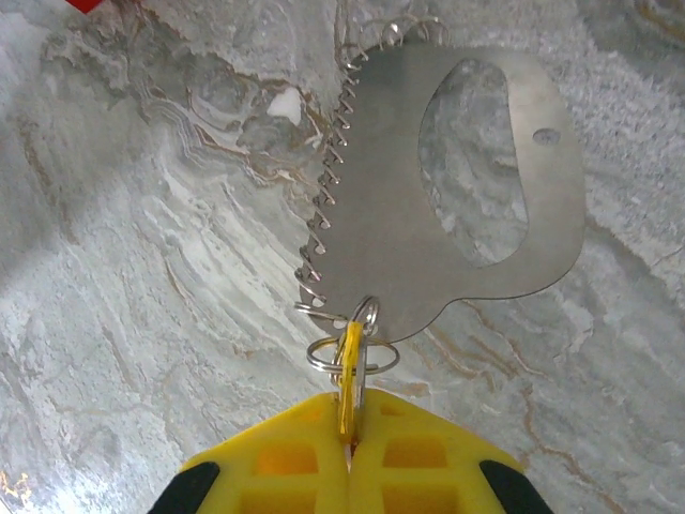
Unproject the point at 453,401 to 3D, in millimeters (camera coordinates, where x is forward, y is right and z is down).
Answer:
(167, 44, 57)

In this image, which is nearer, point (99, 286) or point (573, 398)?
point (573, 398)

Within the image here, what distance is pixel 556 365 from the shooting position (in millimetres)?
154

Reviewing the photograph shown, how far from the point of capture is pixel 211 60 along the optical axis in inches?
9.40

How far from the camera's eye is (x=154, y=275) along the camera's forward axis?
23.5 centimetres

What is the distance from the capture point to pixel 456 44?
0.184 metres

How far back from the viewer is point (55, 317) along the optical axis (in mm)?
263

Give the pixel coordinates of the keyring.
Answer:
(353, 358)

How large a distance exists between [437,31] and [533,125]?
0.064m

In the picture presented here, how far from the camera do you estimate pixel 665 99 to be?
151mm

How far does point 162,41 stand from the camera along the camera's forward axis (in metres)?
0.257

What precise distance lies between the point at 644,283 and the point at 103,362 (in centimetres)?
27.0

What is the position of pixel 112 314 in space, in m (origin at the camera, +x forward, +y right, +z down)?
(0.244, -0.136, 0.033)

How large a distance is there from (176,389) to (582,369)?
191 millimetres

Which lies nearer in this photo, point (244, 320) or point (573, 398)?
point (573, 398)

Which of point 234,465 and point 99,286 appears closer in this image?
point 234,465

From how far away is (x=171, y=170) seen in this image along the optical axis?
0.240 m

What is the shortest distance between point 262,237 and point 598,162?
0.492 feet
